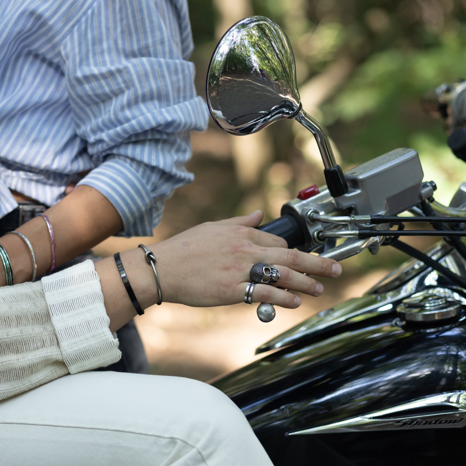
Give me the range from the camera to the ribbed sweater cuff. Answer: 30.3 in
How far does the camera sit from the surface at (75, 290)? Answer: 30.7 in
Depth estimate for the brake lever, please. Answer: 32.3 in
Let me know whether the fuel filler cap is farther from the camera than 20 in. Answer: Yes
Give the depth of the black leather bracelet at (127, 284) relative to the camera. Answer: 31.3 in
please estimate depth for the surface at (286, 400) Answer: 33.7 in
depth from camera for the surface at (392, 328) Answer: 35.2 in
